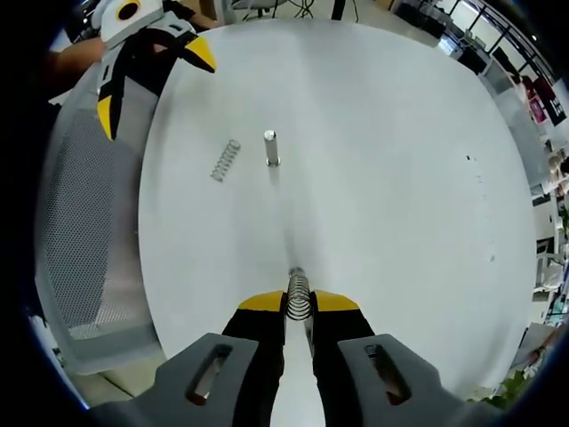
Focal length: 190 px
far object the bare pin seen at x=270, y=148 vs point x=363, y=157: Point x=363, y=157.
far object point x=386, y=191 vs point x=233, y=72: Point x=233, y=72.
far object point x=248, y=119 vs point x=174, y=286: Point x=248, y=119.
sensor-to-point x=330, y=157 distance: 8.9 in.
